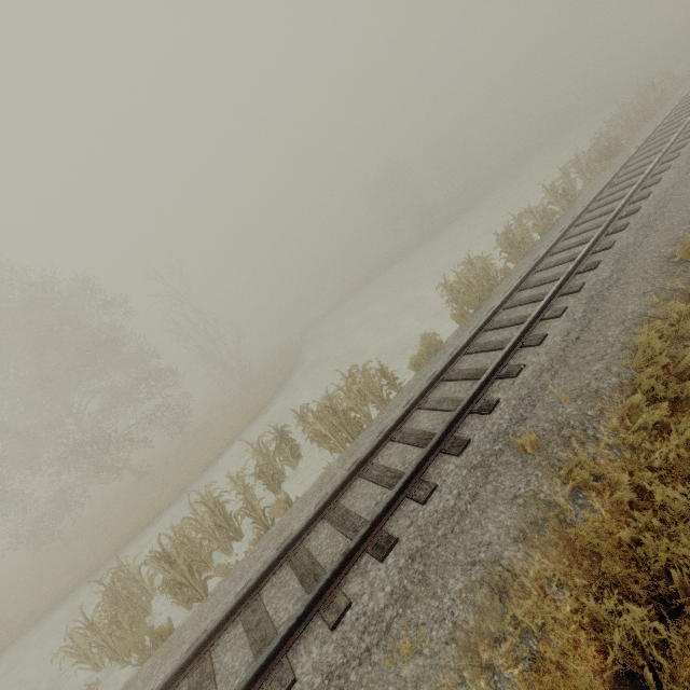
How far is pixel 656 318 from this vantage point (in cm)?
587

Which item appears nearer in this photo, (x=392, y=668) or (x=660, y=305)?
(x=392, y=668)

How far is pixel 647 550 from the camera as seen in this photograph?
11.1 ft

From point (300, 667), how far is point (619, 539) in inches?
158

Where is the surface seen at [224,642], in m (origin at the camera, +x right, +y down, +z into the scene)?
(-1.88, 4.65, 5.41)

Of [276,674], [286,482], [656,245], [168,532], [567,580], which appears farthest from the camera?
[168,532]

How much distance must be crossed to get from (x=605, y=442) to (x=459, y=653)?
3.15 m

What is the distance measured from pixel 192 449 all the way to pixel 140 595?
48.0ft

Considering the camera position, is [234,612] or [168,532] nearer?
[234,612]

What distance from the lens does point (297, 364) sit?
92.1 feet

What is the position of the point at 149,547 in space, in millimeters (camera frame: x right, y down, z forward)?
(-7839, 8098, 13820)

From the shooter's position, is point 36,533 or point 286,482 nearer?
point 286,482

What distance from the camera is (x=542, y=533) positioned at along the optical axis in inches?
159

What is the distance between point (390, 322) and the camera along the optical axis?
20.8 meters

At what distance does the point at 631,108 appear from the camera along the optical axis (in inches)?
1005

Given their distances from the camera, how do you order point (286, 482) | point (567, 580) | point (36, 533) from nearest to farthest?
point (567, 580)
point (286, 482)
point (36, 533)

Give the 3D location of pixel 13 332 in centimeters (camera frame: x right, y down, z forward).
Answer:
(-1871, -70, 1947)

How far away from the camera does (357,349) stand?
66.2 ft

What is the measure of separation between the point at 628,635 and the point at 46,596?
847 inches

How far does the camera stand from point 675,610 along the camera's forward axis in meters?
3.17

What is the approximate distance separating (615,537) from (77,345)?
23.6m
